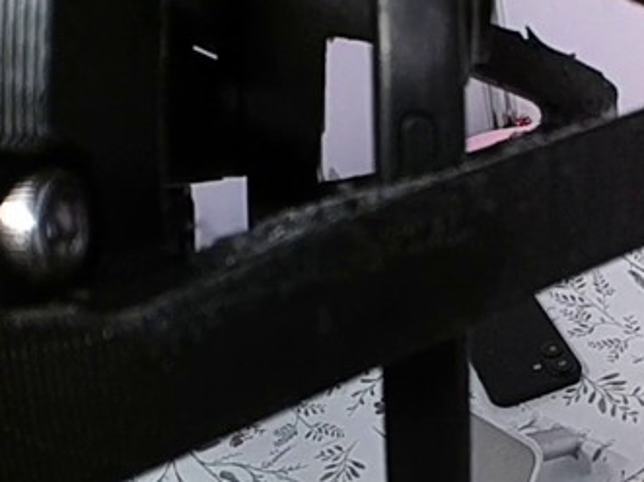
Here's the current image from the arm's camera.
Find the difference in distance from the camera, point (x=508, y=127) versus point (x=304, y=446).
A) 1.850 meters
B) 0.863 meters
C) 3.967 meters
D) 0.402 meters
D)
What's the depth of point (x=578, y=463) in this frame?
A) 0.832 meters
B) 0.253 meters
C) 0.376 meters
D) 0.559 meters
C)
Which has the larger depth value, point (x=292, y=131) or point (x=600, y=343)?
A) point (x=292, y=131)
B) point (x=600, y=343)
B)
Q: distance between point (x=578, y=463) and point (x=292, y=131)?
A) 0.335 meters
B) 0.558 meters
A)
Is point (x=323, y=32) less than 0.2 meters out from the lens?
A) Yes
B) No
A)
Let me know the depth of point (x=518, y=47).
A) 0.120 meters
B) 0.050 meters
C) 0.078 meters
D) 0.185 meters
A)
